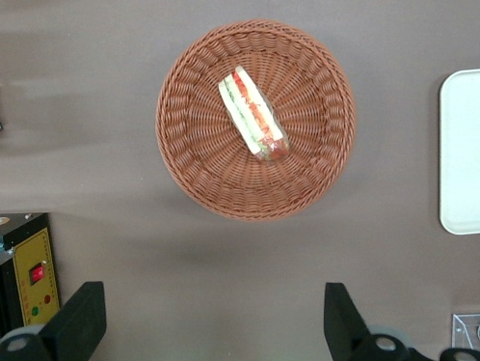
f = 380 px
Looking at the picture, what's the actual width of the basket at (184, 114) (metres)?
Looks like 0.292 metres.

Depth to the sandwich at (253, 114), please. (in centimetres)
Estimated at 50.2 centimetres.

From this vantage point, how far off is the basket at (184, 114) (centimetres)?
Its depth is about 58.8 centimetres.

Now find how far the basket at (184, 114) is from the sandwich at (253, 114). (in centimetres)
13.8 centimetres or so.

